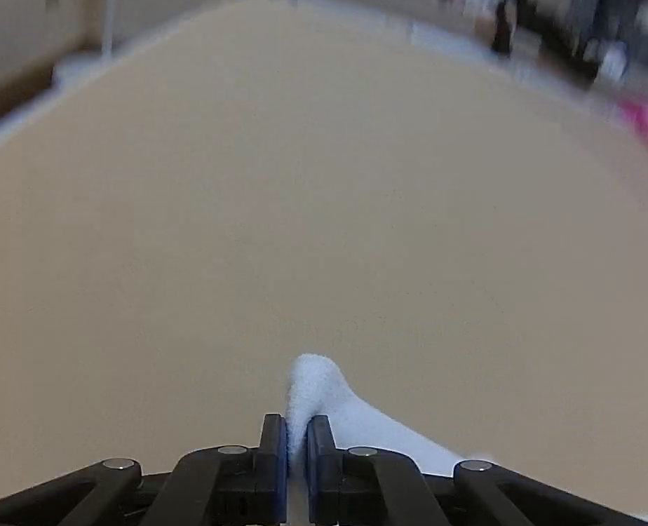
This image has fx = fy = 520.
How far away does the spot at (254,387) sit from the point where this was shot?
It's roughly 29.4cm from the lens.
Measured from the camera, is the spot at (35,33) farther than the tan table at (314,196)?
Yes.
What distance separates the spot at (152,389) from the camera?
27.2cm or so.
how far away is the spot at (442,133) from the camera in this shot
73.1cm.
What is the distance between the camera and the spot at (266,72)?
75.5cm or so.
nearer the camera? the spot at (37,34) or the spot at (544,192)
That's the spot at (544,192).
